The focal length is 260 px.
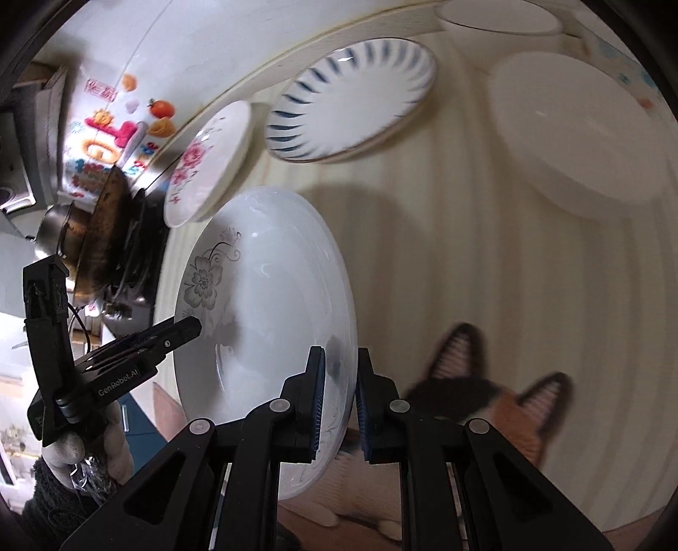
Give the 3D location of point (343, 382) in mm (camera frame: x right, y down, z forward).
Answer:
(3, 40, 106)

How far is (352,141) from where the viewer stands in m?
0.208

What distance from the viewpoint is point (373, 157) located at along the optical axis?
0.639 ft

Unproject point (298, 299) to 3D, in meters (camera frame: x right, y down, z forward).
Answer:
(-0.023, 0.006, 0.153)

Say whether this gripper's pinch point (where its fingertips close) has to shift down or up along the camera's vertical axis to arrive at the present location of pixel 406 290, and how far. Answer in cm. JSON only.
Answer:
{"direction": "up", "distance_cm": 3.5}

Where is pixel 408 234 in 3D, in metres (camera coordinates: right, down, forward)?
(0.049, -0.037, 0.172)

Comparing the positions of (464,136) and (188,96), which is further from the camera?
(188,96)

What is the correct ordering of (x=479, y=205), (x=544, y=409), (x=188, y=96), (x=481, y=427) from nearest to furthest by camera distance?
(x=481, y=427)
(x=544, y=409)
(x=479, y=205)
(x=188, y=96)

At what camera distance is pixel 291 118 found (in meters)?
0.240

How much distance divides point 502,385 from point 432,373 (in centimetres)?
4.6

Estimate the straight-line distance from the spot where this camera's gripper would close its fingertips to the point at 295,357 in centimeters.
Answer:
3.8

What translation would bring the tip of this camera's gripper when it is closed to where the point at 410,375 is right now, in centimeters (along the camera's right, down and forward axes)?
(4.6, 2.0, 2.7)

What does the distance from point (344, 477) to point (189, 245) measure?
34.1 cm

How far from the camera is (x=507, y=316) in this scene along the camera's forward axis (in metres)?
0.132

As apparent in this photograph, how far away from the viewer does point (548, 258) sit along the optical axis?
0.397 ft

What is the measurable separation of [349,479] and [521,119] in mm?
310

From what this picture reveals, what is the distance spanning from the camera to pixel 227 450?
62mm

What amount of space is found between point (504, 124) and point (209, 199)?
319 millimetres

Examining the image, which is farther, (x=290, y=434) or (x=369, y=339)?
(x=369, y=339)

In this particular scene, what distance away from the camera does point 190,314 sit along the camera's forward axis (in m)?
0.197

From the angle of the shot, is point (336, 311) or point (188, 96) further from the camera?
point (188, 96)

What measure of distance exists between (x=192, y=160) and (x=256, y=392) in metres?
0.387

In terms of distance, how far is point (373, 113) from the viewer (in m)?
0.202

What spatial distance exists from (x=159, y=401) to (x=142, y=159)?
1.850ft

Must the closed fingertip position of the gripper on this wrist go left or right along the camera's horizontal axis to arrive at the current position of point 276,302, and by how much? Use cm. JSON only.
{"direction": "left", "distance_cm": 4.1}

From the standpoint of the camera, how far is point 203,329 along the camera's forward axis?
0.197m

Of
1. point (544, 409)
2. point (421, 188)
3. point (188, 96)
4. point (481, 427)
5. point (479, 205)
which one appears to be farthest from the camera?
point (188, 96)
